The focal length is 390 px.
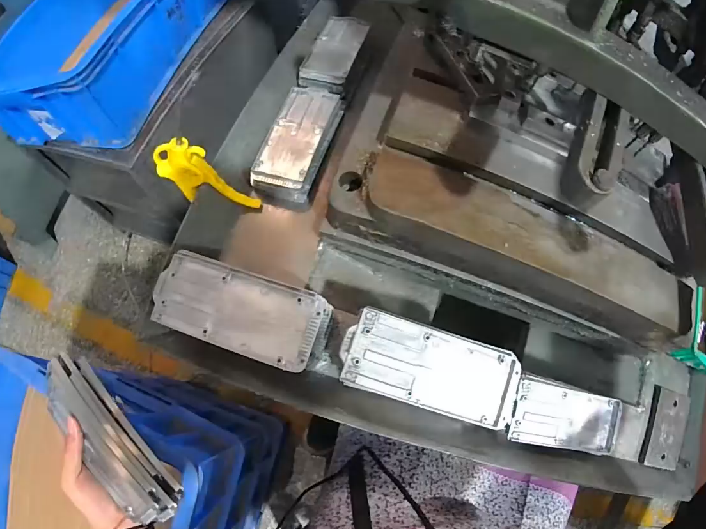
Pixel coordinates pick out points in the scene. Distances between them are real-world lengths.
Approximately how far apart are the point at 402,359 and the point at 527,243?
0.528 feet

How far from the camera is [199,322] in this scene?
329 mm

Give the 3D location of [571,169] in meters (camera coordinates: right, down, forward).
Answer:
(0.131, -0.061, 0.207)

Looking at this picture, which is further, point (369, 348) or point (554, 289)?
point (554, 289)

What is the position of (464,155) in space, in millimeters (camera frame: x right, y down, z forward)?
(109, -110, 369)

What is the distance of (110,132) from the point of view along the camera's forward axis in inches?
21.34

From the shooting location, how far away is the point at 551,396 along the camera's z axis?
372 millimetres

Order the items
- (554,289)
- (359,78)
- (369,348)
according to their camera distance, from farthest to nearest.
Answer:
(359,78), (554,289), (369,348)

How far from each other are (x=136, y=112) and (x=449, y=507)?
811mm

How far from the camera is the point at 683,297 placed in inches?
13.16

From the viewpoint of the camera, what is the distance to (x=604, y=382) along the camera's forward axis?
44.7 centimetres

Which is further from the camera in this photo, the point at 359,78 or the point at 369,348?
the point at 359,78

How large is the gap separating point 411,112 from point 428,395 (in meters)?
0.28

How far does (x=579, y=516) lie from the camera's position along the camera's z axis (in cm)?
94.2

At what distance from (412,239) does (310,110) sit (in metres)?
0.23

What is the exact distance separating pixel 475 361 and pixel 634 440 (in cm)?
32.4

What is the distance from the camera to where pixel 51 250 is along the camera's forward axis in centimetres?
123.7

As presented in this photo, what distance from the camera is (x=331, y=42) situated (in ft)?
1.70

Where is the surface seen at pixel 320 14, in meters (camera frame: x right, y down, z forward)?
(-0.049, -0.402, 0.533)

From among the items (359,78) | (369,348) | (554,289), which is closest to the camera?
(369,348)

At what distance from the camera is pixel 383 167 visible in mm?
369

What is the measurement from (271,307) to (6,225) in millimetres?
1235

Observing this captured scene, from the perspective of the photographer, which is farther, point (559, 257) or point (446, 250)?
point (446, 250)
